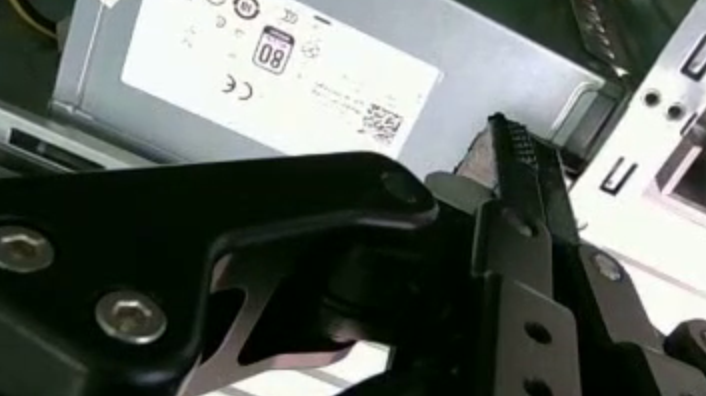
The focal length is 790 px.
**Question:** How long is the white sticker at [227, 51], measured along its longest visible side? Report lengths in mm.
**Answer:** Approximately 77 mm.

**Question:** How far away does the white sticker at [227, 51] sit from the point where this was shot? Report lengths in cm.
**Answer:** Looks like 21.0 cm.

